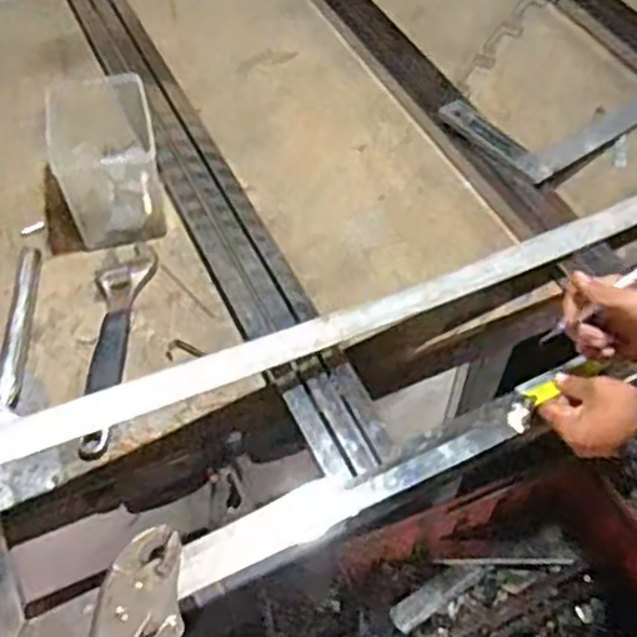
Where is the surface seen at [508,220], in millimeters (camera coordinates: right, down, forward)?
(258, -133, 1034)

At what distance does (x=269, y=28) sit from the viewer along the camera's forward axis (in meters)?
1.33

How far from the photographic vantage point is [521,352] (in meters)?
1.08

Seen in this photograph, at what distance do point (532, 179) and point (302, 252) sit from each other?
33.2 cm

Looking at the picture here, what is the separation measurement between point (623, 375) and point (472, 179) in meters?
0.37

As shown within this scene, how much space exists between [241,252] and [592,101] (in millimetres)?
623

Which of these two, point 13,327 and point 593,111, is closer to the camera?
point 13,327

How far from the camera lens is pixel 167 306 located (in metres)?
0.97

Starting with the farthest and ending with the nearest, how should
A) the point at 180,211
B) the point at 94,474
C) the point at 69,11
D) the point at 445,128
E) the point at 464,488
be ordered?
the point at 464,488 → the point at 69,11 → the point at 445,128 → the point at 180,211 → the point at 94,474

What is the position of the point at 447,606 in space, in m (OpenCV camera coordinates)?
(0.244, 0.540, 1.485)

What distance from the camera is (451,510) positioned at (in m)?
1.51

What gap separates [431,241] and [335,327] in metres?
0.24

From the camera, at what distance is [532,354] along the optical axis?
1080 millimetres

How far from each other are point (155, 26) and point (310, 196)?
0.52 metres

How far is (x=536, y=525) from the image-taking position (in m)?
1.53

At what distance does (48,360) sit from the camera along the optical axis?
0.92 m

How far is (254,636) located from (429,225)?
85.1 centimetres

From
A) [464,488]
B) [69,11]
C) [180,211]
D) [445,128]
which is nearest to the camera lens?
[180,211]

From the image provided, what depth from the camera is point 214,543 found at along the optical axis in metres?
0.76

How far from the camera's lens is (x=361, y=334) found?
0.89 m

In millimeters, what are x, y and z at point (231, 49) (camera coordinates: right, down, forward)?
(-150, -466, 1307)

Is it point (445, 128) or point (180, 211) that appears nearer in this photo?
point (180, 211)

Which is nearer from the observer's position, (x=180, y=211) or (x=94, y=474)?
(x=94, y=474)
